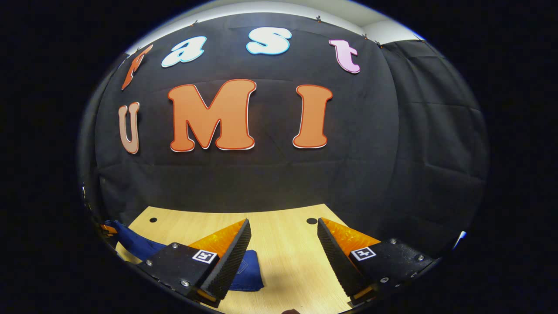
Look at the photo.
Input: Which one is less deep in the scene, the spot at pixel (243, 238) or the spot at pixel (314, 96)?
Output: the spot at pixel (243, 238)
Input: Looking at this photo, what's the depth of the desk at (284, 244)?
Output: 39.8 cm
Input: what depth is the spot at pixel (183, 178) at
Output: 45.3 cm
Input: Guess how far the spot at pixel (348, 83) is from the lens.
Output: 44.2 cm
Input: Please tell me the depth of the spot at pixel (235, 94) as seen from the camera.
Output: 37.4 cm
